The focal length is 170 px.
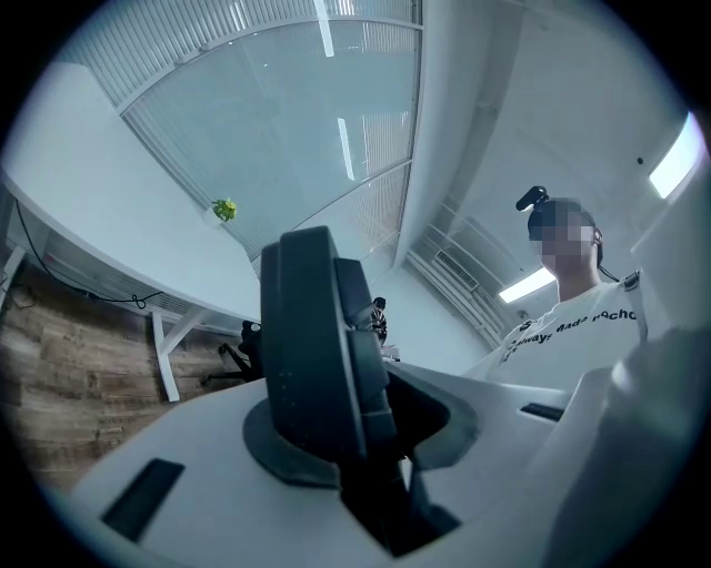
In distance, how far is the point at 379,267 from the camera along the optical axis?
2.637 metres

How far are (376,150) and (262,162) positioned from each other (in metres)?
0.741

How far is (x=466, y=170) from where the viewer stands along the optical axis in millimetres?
1632

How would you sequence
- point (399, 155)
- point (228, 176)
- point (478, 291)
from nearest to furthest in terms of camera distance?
point (228, 176) → point (399, 155) → point (478, 291)

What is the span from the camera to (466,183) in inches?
68.96

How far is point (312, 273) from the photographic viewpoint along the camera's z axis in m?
0.074

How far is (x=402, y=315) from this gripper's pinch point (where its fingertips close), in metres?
2.908

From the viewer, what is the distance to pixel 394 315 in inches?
111.99

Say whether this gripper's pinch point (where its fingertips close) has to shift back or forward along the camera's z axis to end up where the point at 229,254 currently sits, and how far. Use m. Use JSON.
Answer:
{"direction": "forward", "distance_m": 0.536}

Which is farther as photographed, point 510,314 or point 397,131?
point 510,314

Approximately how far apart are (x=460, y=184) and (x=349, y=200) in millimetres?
1701

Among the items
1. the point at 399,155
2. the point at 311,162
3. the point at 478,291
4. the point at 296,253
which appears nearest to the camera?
the point at 296,253

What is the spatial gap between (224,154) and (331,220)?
2.710 ft

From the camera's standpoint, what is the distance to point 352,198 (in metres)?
1.195

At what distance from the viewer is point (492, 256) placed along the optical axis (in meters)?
2.076

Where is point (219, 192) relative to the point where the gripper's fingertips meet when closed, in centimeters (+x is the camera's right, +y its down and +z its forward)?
(-65.8, -47.6, 50.5)

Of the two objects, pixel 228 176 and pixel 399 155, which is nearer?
pixel 228 176

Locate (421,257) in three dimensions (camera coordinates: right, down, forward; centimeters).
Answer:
(118.6, -41.1, 288.5)

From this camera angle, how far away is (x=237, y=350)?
129.8 cm

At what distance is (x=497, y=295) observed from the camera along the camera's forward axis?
233.4 centimetres

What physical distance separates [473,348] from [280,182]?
357.4 centimetres

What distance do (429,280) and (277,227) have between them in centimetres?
264.6

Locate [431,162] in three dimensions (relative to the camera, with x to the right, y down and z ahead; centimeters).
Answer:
(74.5, -116.5, 136.4)

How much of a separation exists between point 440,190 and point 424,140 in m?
0.968

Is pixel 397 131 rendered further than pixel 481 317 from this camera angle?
No

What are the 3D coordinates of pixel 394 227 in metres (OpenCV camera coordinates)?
(0.481, -0.649, 1.975)

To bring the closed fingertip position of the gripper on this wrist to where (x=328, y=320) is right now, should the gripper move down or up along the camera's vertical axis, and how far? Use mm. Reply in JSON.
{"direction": "up", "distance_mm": 36}
